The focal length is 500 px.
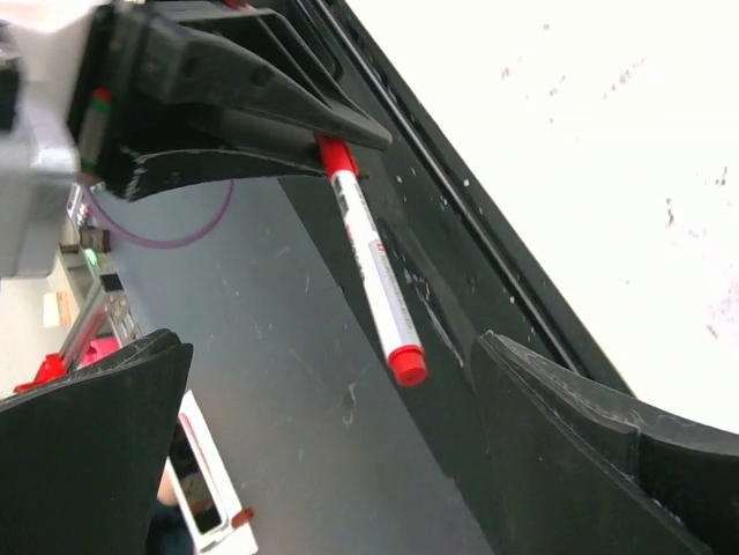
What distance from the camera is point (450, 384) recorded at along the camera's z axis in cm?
39.6

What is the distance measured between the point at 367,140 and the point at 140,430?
0.158 meters

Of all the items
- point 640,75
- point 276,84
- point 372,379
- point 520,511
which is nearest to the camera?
point 520,511

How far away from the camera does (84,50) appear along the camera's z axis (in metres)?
0.144

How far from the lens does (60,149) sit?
11.3 centimetres

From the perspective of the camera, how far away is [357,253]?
17.2 cm

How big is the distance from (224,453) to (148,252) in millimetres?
291

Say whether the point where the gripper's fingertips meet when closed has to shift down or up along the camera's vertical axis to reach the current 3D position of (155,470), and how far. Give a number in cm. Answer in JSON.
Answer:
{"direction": "down", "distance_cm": 2.9}

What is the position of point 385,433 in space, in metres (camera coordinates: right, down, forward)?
(0.013, 0.137, 0.443)

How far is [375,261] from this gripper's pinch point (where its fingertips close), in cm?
3.2

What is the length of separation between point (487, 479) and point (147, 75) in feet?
1.169

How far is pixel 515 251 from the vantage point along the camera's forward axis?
0.355 metres

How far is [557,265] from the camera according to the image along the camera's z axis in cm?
33.6

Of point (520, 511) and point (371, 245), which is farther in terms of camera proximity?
point (371, 245)

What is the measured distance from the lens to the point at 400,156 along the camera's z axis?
40.4 centimetres

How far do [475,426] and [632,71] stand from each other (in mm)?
259

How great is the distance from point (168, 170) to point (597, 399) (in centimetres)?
15.3

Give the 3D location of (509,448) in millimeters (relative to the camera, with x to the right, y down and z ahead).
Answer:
(33, 40, 120)

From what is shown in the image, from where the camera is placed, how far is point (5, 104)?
102 millimetres

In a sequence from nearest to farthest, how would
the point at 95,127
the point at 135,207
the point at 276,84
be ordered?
the point at 95,127, the point at 276,84, the point at 135,207

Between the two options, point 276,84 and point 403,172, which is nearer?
point 276,84

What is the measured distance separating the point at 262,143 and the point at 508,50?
21.4 cm

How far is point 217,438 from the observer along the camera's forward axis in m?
0.616

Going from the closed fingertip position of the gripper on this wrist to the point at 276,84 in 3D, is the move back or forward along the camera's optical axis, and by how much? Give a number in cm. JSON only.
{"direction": "forward", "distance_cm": 3.4}

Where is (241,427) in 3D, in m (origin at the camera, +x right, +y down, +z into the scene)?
(-0.151, 0.176, 0.582)

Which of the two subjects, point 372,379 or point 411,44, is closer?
point 411,44

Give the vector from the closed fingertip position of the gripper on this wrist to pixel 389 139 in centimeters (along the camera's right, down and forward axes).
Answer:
(2.2, -8.2, 8.5)
